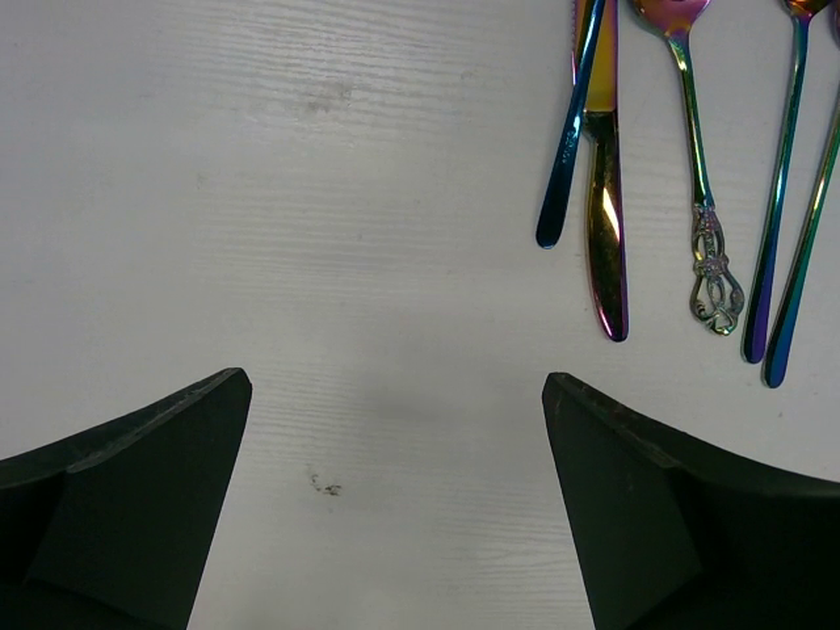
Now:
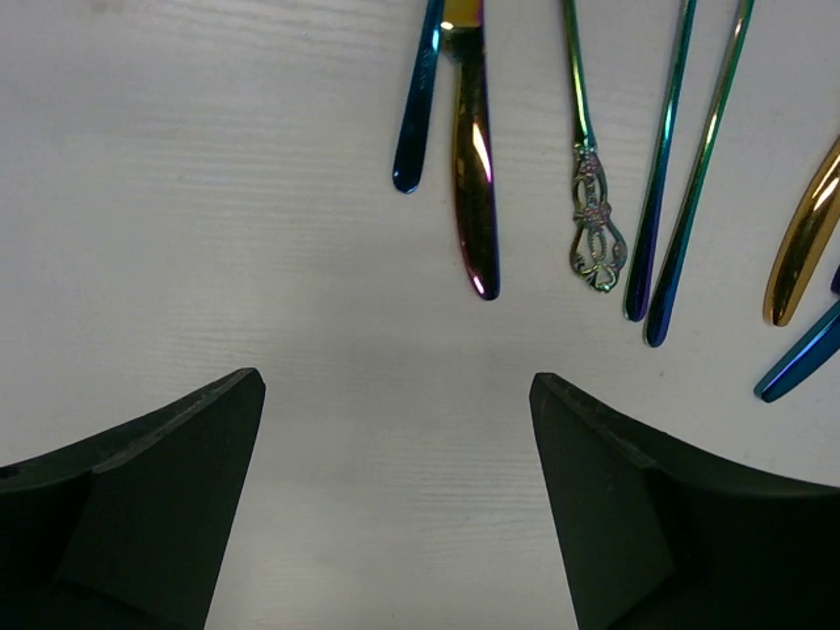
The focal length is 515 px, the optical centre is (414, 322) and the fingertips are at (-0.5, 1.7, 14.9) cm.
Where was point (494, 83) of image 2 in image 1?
[625, 155]
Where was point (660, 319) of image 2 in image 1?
[777, 361]
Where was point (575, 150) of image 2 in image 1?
[695, 209]
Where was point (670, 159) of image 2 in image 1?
[782, 216]
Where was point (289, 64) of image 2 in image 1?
[454, 145]
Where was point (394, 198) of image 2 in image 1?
[535, 252]
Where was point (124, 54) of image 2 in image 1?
[325, 141]
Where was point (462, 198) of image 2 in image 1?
[595, 252]
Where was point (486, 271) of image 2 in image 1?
[615, 315]
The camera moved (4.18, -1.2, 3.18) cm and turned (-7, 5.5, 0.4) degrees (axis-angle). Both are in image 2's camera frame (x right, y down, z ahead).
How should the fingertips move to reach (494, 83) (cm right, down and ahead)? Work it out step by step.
Same point in image 1: (625, 155)
Lens distortion: small
Without the rotation = (625, 155) rotated by (7, -5.5, -0.4) degrees = (576, 88)
Disparity in x = 576 - 494 = 82 px
Pixels from centre = 576 - 414 = 162 px
Depth = (focal length · move right - pixels from centre · move ahead) / disparity = (515 · 4.18 - 162 · 3.18) / 82 = (2152.7 - 515.16) / 82 = 1637.54 / 82 = 20.0 cm
Right of the camera = (x - centre x) · depth / focal length = (494 - 414) · 20.0 / 515 = 3.1 cm
Down from the camera = (y - centre y) · depth / focal length = (83 - 322) · 20.0 / 515 = -9.3 cm
From the fingertips = (right, down, depth) - fingertips = (3.1, -9.3, 20.0) - (-0.5, 1.7, 14.9) = (3.6, -11.0, 5.1) cm
Would closing now pinch that exact spot? no
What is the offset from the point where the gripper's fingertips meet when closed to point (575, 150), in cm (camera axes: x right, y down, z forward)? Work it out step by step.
Same point in image 1: (695, 209)
Lens distortion: small
Without the rotation = (695, 209) rotated by (7, -5.5, -0.4) degrees = (641, 146)
Disparity in x = 641 - 575 = 66 px
Pixels from centre = 641 - 414 = 227 px
Depth = (focal length · move right - pixels from centre · move ahead) / disparity = (515 · 4.18 - 227 · 3.18) / 66 = (2152.7 - 721.86) / 66 = 1430.84 / 66 = 21.7 cm
Right of the camera = (x - centre x) · depth / focal length = (575 - 414) · 21.7 / 515 = 6.8 cm
Down from the camera = (y - centre y) · depth / focal length = (150 - 322) · 21.7 / 515 = -7.2 cm
From the fingertips = (right, down, depth) - fingertips = (6.8, -7.2, 21.7) - (-0.5, 1.7, 14.9) = (7.3, -8.9, 6.8) cm
Would closing now pinch that exact spot? no
